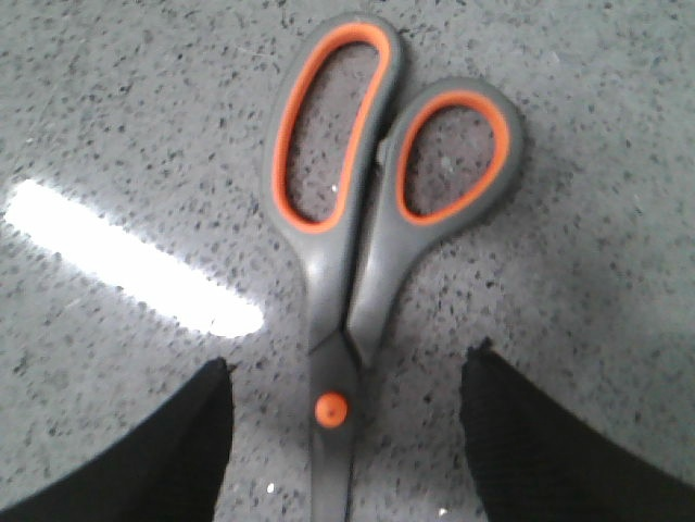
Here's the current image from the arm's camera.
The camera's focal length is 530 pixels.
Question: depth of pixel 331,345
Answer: 167 mm

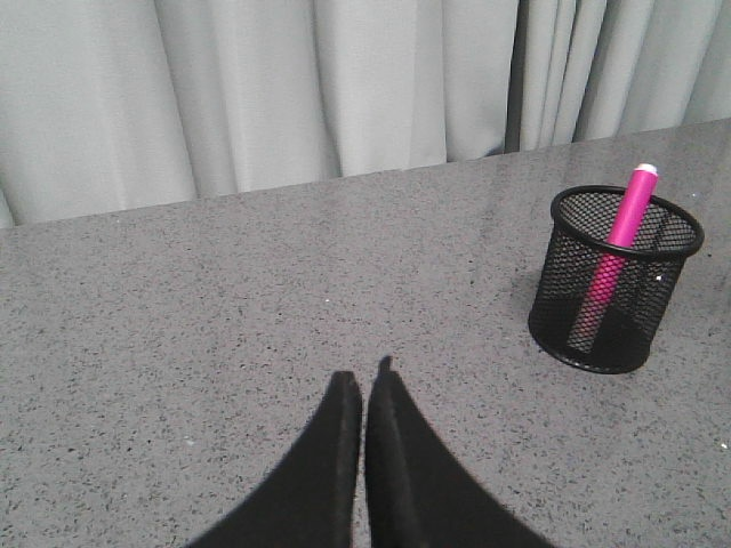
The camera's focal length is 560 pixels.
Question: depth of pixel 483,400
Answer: 352 mm

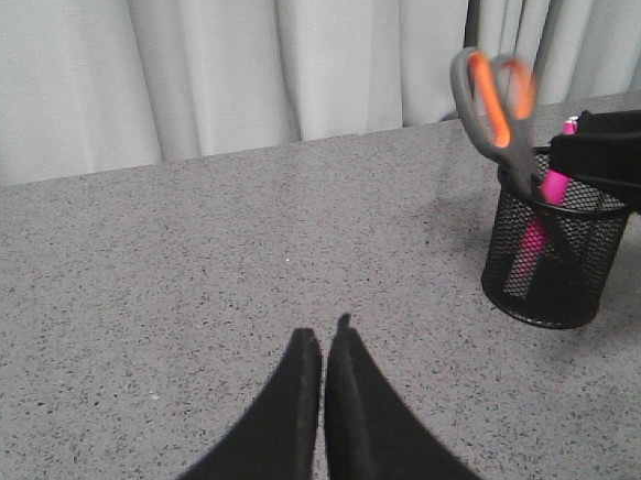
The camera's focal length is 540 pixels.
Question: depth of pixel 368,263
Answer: 432 mm

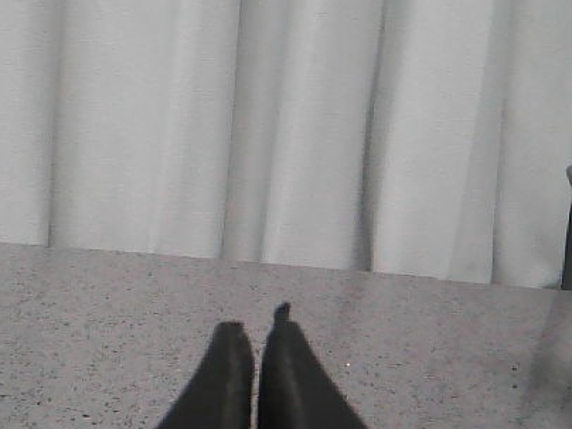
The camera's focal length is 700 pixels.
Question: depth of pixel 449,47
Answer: 651 mm

